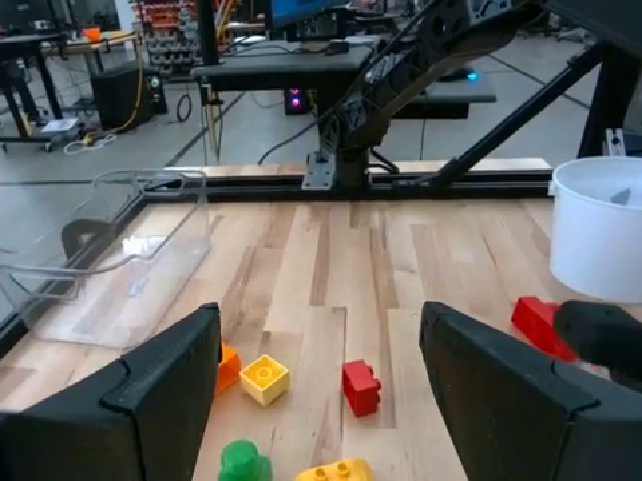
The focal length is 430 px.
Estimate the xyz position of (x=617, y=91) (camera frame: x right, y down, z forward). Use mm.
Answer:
(417, -211, 648)

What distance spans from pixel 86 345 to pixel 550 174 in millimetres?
744

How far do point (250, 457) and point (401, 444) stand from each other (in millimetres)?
122

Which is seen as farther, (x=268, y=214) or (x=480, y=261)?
(x=268, y=214)

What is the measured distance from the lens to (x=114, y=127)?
14.415 ft

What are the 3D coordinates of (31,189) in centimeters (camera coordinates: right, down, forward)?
(-231.0, -41.3, 326.0)

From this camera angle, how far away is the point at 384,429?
1.162 ft

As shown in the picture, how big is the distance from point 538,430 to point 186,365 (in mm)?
58

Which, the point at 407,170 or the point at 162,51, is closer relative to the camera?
the point at 407,170

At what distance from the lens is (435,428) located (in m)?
0.35

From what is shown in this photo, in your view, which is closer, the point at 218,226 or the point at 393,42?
the point at 393,42

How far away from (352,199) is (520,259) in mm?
279

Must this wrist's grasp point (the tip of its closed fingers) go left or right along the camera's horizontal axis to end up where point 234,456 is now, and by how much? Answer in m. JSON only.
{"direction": "left", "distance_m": 0.060}

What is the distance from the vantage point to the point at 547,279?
0.53 m

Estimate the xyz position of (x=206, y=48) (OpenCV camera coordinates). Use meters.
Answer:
(-0.324, -0.541, 1.201)

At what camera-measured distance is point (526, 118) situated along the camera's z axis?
2.203ft

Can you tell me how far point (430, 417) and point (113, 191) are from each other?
584 mm

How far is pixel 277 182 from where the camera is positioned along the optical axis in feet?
2.58

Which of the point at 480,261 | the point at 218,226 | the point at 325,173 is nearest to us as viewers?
the point at 480,261

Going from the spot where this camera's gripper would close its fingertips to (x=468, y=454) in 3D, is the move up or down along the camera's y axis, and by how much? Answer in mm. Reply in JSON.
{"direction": "down", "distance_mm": 21}

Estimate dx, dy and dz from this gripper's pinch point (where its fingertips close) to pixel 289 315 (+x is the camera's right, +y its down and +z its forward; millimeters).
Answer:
(-37, 64, 372)

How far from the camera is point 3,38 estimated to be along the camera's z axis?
373.4 centimetres

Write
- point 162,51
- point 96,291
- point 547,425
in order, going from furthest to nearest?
point 162,51
point 96,291
point 547,425

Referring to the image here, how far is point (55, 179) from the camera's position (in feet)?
11.15

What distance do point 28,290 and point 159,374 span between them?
43.4 centimetres

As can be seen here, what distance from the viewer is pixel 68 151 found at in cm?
400.3

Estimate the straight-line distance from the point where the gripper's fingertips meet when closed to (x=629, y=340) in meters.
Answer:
0.27
